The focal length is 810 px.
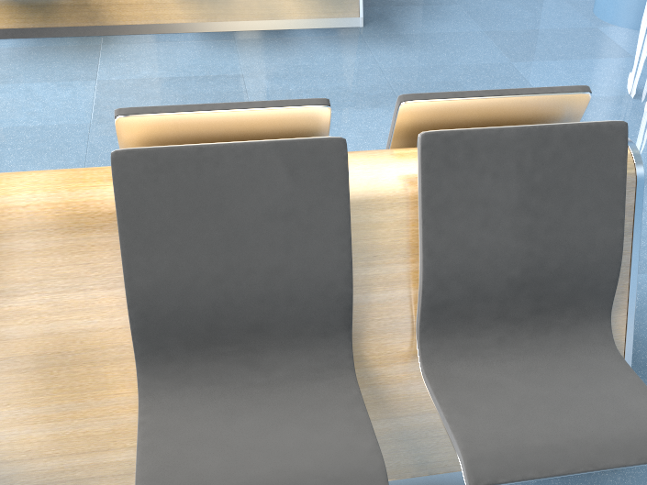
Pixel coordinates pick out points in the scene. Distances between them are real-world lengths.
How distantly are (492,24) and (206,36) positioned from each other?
5.70 ft

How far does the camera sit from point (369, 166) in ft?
6.14

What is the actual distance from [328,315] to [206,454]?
41 cm

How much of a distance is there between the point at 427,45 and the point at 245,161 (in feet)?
10.6

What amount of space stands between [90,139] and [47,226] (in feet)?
6.56

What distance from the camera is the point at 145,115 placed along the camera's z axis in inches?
72.2

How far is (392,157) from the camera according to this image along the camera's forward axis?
1899 millimetres

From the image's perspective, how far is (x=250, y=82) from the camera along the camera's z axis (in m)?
4.21

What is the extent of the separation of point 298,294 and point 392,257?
25 cm

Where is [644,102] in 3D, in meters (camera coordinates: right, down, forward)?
(1.63, -0.71, 4.11)

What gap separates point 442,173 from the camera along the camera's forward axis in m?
1.79

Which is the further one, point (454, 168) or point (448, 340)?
point (448, 340)

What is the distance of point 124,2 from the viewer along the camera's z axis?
4.69 m

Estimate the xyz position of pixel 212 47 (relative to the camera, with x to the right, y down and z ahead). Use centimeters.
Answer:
(-62, -109, 460)

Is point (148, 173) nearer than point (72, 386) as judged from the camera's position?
Yes

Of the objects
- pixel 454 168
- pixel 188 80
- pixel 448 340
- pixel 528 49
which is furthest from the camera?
pixel 528 49

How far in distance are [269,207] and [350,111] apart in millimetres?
2284

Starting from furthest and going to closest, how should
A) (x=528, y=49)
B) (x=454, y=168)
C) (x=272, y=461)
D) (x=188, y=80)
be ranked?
(x=528, y=49)
(x=188, y=80)
(x=454, y=168)
(x=272, y=461)

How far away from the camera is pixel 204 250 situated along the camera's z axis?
1.74 m

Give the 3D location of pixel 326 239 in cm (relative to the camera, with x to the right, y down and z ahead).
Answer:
(1, -1, 178)

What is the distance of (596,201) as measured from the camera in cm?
187

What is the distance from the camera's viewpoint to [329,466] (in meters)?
1.61
